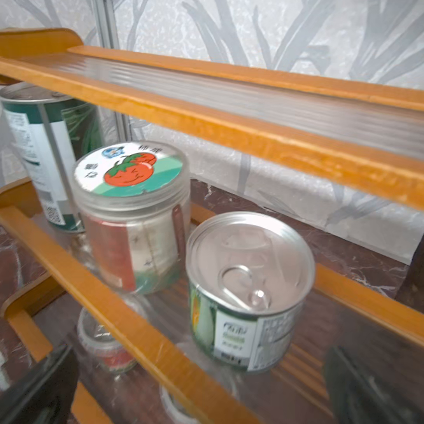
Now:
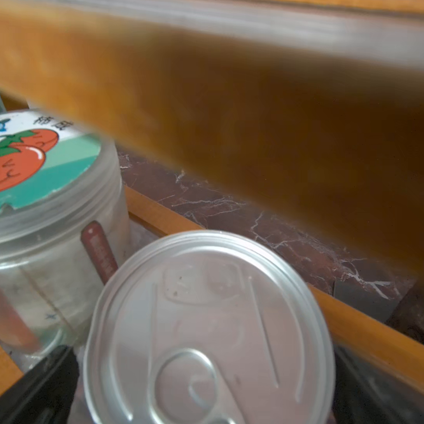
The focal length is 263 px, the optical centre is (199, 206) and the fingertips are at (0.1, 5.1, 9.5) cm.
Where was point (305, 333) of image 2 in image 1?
[301, 262]
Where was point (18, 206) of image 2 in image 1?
[148, 190]
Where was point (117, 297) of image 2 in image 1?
[196, 241]
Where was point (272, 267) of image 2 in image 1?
[282, 232]
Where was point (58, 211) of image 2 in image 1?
[166, 194]
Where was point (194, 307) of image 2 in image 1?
[238, 249]
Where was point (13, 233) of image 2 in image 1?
[145, 204]
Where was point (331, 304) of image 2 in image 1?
[328, 275]
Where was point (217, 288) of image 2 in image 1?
[250, 242]
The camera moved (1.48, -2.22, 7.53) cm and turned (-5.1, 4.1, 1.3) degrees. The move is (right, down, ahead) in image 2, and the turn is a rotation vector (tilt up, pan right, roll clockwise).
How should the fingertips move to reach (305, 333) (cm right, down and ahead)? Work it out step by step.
Match in image 1: (301, 262)
Lens distortion: small
Corrected for the turn = (301, 262) rotated by (5.1, -4.1, -1.3) degrees = (280, 235)
Shift in y = 235 − 333 = -98 px
Pixels from centre = 235 − 206 = 29 px
Depth = (focal length × move down − pixels from centre × move ahead) / shift = (263 × (-2.22) − 29 × 7.53) / (-98) = (-583.86 − 218.37) / (-98) = -802.23 / (-98) = 8.2 cm
Right of the camera ≈ 3.3 cm
Down from the camera ≈ 3.7 cm
Offset = (right, down, depth) − fingertips = (3.3, 3.7, 8.2) − (0.1, 5.1, 9.5) = (3.2, -1.4, -1.3) cm
If I closed now, would that point be between the fingertips? no
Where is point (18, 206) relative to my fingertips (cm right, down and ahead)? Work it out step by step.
Match in image 1: (148, 190)
Lens distortion: small
Corrected for the turn = (148, 190) rotated by (5.1, -4.1, -1.3) degrees = (127, 167)
Shift in x = 127 − 18 = 109 px
Pixels from centre = 127 − 199 = -72 px
Depth = (focal length × move right − pixels from centre × move ahead) / shift = (263 × 1.48 − (-72) × 7.53) / 109 = (389.24 − (-542.16)) / 109 = 931.4 / 109 = 8.5 cm
Right of the camera = (x − centre x) × depth / focal length = (18 − 199) × 8.5 / 263 = -5.8 cm
Down from the camera = (y − centre y) × depth / focal length = (206 − 206) × 8.5 / 263 = 0.0 cm
Offset = (right, down, depth) − fingertips = (-5.8, 0.0, 8.5) − (0.1, 5.1, 9.5) = (-5.9, -5.1, -1.0) cm
If I closed now, would that point be between the fingertips? no
